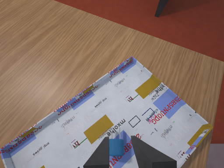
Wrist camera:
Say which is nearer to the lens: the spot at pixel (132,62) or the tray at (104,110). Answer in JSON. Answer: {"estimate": "tray at (104,110)"}
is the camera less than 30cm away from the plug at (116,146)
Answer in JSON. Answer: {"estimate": true}
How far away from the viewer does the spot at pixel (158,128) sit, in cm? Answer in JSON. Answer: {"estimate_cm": 21.2}
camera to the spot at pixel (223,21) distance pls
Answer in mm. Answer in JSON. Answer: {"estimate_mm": 1316}
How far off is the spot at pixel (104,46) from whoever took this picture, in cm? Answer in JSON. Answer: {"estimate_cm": 30.0}
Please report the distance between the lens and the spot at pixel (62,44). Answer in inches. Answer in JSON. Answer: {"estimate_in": 12.0}
